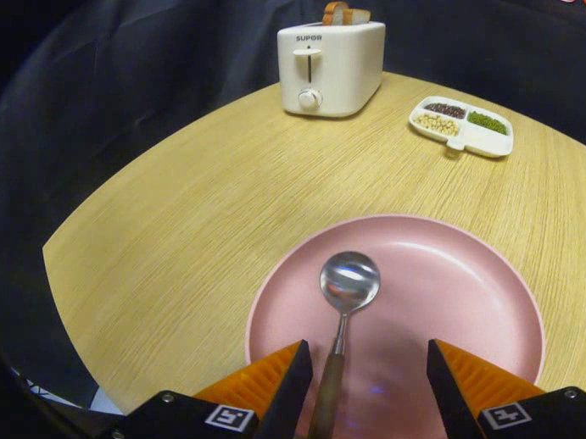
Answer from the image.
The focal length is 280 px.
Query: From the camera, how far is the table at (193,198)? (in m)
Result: 0.323m
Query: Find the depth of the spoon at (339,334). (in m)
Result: 0.173m
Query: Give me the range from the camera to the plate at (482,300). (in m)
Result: 0.172m
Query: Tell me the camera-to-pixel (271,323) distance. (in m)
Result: 0.185m
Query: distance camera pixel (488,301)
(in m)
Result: 0.169m
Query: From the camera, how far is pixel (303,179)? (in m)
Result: 0.320m
